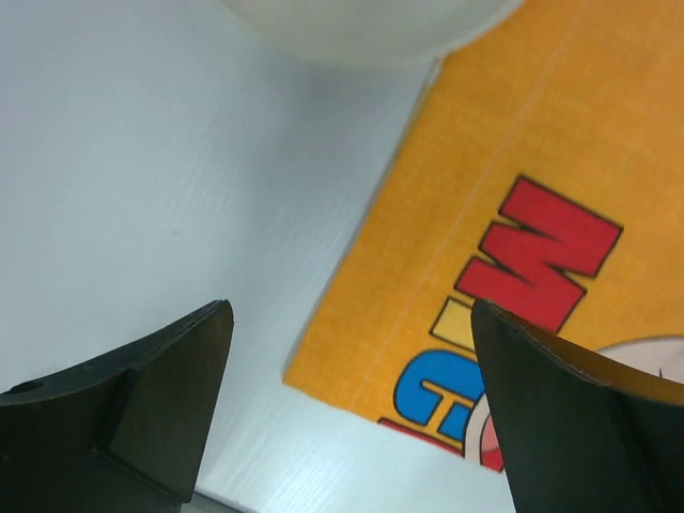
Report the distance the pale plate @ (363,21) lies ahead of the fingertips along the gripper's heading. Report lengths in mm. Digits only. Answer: 141
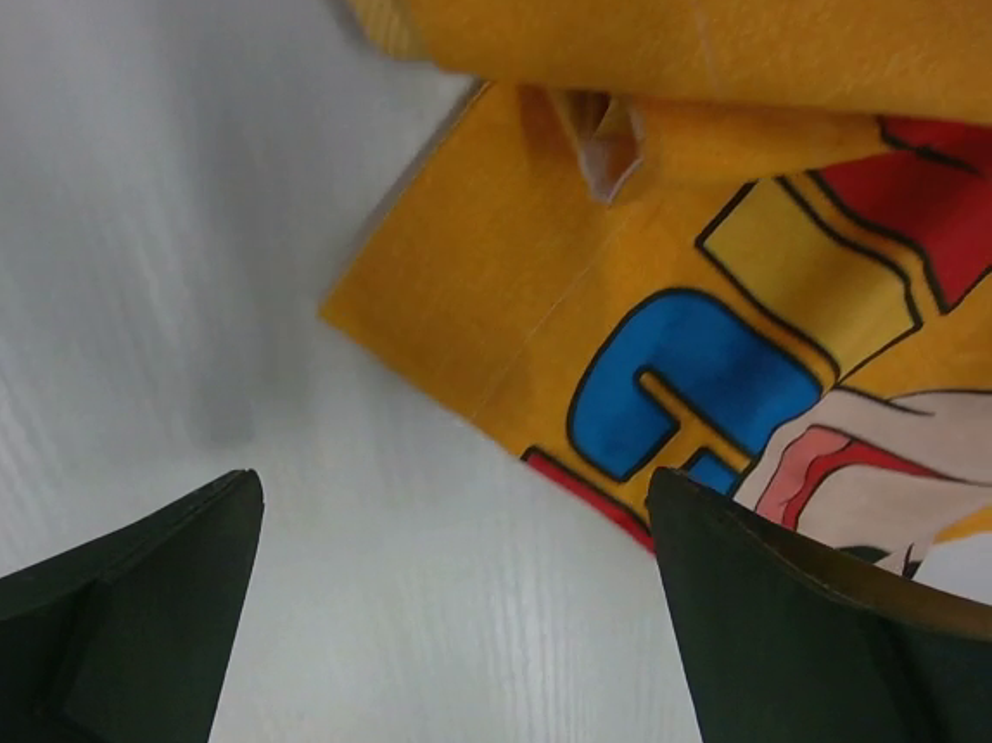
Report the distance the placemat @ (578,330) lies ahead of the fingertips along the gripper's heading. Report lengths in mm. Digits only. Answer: 40
